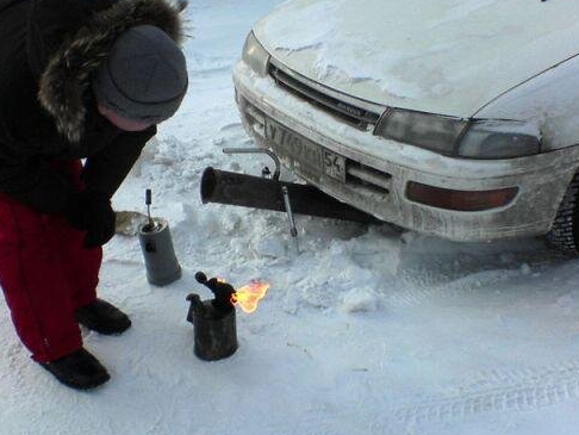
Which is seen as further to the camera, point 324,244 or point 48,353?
point 324,244

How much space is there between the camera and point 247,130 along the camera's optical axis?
332 cm

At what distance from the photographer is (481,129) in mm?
2394

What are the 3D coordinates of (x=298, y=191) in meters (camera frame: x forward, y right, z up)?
(3.05, 0.04, 0.12)

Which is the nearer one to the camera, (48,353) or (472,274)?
(48,353)

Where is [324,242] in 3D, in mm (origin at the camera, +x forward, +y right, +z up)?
(3059, 167, -119)

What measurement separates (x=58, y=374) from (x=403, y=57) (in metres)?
1.85

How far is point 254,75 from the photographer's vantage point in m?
3.20

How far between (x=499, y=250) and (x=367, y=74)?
1072mm

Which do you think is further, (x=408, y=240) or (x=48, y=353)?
(x=408, y=240)

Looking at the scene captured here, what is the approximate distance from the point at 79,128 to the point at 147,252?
103 cm

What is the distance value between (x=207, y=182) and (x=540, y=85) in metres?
1.42

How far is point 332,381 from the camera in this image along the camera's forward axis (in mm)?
2284

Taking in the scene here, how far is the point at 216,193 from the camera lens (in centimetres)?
289

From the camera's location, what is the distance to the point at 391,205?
8.61 feet

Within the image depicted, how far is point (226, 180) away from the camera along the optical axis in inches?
114

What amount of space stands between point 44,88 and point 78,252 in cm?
85

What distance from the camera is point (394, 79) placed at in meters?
2.63

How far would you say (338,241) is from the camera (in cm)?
300

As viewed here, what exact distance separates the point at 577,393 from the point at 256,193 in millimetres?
1534

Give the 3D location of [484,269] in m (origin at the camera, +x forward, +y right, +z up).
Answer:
(2.93, 0.88, -0.24)
